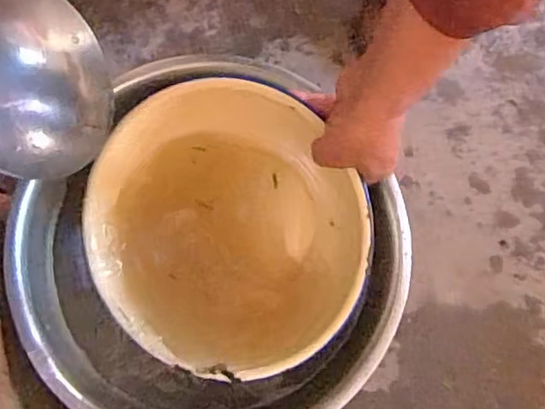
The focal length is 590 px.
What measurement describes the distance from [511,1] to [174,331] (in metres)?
0.371

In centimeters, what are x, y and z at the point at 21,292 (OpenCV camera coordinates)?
(-20.2, 7.1, 48.1)

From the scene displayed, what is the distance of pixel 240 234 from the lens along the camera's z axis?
0.542 meters

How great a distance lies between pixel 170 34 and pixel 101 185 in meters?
0.210

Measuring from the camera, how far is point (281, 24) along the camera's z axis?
65.2cm

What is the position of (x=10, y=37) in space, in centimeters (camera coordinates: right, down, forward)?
(-14.6, -9.3, 33.2)

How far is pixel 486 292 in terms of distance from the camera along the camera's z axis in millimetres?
580

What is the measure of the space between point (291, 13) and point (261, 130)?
7.32 inches

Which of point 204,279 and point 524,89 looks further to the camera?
point 524,89

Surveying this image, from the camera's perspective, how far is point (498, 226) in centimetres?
59.6

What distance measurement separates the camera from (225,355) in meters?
0.512

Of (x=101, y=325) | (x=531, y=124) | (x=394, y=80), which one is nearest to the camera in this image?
(x=394, y=80)

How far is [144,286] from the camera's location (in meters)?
0.526

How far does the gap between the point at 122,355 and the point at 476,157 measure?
0.399m

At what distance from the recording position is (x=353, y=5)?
2.165 ft

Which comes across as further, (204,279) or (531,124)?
(531,124)

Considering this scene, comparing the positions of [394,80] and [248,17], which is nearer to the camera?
[394,80]

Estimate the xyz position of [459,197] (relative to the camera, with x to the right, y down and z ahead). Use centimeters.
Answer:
(19.0, -0.7, 60.2)

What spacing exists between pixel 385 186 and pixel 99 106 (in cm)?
24.1

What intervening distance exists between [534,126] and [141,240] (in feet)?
1.377

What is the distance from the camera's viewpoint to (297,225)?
1.768ft

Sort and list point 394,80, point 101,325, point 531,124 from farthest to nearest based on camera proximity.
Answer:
1. point 531,124
2. point 101,325
3. point 394,80

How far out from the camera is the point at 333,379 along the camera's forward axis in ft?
1.532
